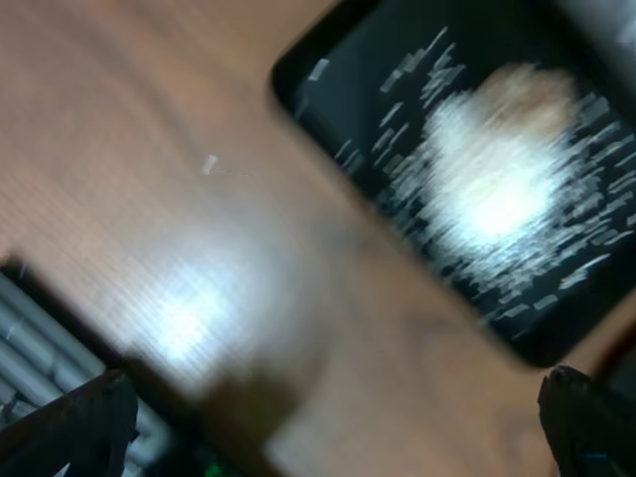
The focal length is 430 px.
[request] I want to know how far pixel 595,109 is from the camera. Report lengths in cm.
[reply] 29.9
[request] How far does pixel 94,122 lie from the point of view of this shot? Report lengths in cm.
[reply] 30.3
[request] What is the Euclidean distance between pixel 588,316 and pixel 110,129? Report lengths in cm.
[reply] 37.0
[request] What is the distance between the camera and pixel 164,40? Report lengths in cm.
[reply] 29.9
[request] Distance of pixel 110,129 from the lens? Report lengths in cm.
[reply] 30.3
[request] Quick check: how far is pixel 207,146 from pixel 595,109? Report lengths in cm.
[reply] 27.9
